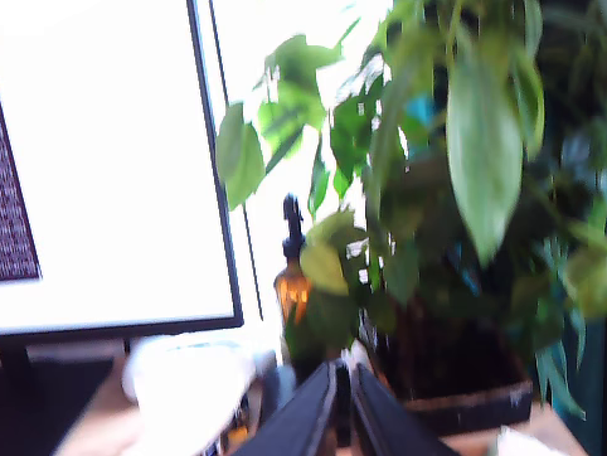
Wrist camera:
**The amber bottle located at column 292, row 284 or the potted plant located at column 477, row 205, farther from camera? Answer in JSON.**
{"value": "amber bottle"}

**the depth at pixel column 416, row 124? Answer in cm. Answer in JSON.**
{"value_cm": 45.2}

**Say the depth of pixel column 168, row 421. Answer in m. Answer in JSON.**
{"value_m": 0.513}

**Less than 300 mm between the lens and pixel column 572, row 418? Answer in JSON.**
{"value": false}

